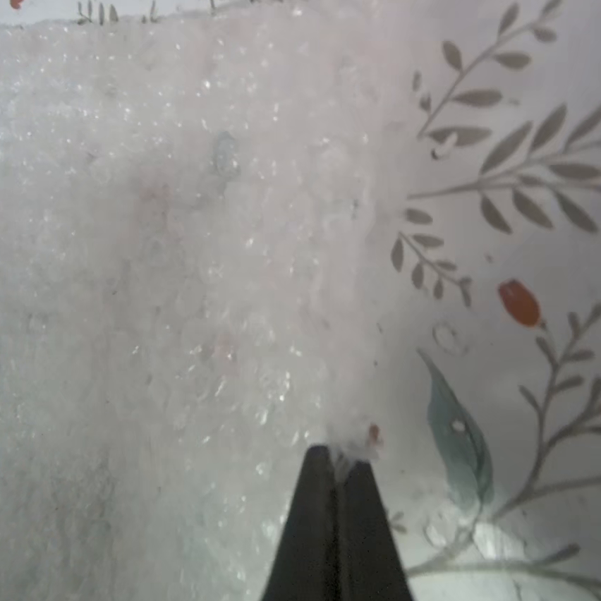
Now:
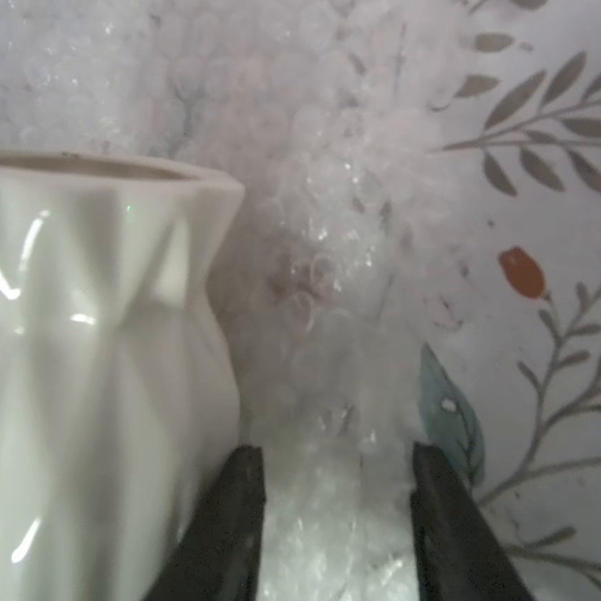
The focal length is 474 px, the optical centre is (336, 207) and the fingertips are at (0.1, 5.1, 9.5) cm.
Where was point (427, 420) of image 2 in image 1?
[439, 439]
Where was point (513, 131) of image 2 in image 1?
[506, 175]
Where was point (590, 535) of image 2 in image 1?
[593, 552]
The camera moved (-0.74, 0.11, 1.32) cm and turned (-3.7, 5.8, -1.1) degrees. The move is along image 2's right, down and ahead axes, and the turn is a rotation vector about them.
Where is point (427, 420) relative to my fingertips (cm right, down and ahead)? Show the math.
Match in image 1: (439, 439)
Lens distortion: small
Without the rotation = (439, 439) rotated by (3.7, -5.8, 1.1) degrees = (384, 400)
Shift in x = 384 - 427 = -43 px
Pixels from centre = 384 - 336 = 48 px
Depth = (focal length * move right - pixels from centre * move ahead) / shift = (474 * (-0.74) - 48 * 1.32) / (-43) = (-350.76 - 63.36) / (-43) = -414.12 / (-43) = 9.6 cm
Right of the camera ≈ 1.9 cm
Down from the camera ≈ 4.0 cm
Offset = (right, down, depth) - fingertips = (1.9, 4.0, 9.6) - (0.1, 5.1, 9.5) = (1.8, -1.1, 0.1) cm
Between the fingers? maybe
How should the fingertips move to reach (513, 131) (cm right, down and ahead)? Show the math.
Match in image 1: (506, 175)
Lens distortion: small
Without the rotation = (506, 175) rotated by (3.7, -5.8, 1.1) degrees = (455, 148)
Shift in x = 455 - 513 = -58 px
Pixels from centre = 455 - 336 = 119 px
Depth = (focal length * move right - pixels from centre * move ahead) / shift = (474 * (-0.74) - 119 * 1.32) / (-58) = (-350.76 - 157.08) / (-58) = -507.84 / (-58) = 8.8 cm
Right of the camera = (x - centre x) * depth / focal length = (513 - 336) * 8.8 / 474 = 3.3 cm
Down from the camera = (y - centre y) * depth / focal length = (131 - 207) * 8.8 / 474 = -1.4 cm
Offset = (right, down, depth) - fingertips = (3.3, -1.4, 8.8) - (0.1, 5.1, 9.5) = (3.2, -6.5, -0.7) cm
Between the fingers? no
